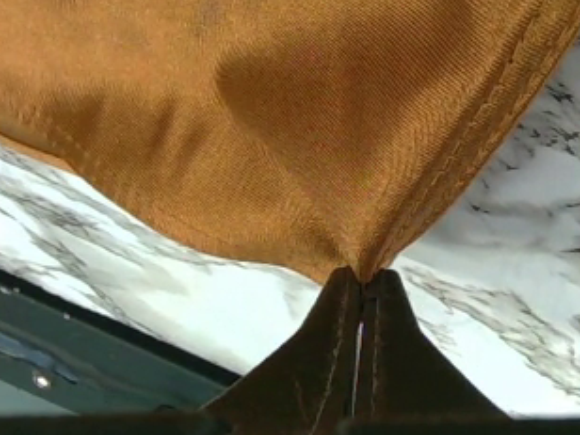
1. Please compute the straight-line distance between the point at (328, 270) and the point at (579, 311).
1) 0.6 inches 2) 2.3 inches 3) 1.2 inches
2)
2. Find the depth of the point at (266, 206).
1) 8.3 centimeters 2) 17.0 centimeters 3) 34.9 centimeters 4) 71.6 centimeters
2)
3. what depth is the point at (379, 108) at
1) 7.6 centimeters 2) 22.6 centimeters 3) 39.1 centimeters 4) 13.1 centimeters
4)
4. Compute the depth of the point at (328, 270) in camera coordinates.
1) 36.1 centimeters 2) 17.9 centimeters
2)
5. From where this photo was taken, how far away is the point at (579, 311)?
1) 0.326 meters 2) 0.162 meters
2)
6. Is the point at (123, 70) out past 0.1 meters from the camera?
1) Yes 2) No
1)
